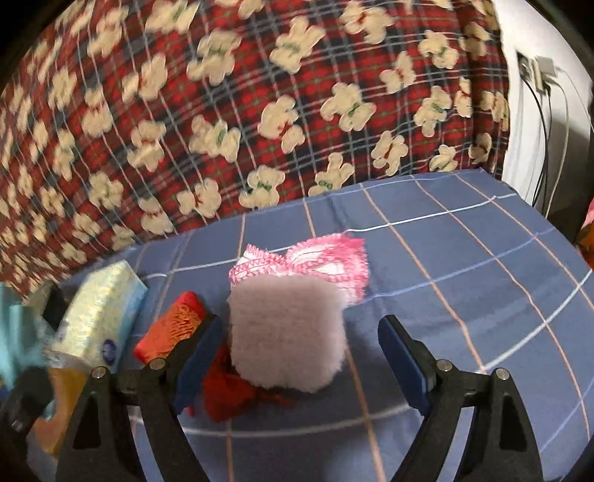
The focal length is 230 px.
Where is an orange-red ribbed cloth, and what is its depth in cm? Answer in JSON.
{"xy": [171, 329], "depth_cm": 15.0}
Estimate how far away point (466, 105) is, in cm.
24.8
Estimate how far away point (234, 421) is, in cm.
12.0
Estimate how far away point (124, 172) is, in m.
0.25
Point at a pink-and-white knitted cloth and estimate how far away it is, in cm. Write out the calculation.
Pixel: (327, 259)
Edge pixels: (244, 252), (368, 273)
Span in the image = sqrt((368 - 244)**2 + (273 - 252)**2) = 126 px
Physical span ~ 9.3 cm
Depth = focal length * physical span / span in the image = 230 * 9.3 / 126 = 17.0 cm
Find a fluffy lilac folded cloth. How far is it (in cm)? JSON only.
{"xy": [286, 333], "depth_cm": 11.9}
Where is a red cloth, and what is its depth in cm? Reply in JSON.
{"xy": [230, 393], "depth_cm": 11.8}
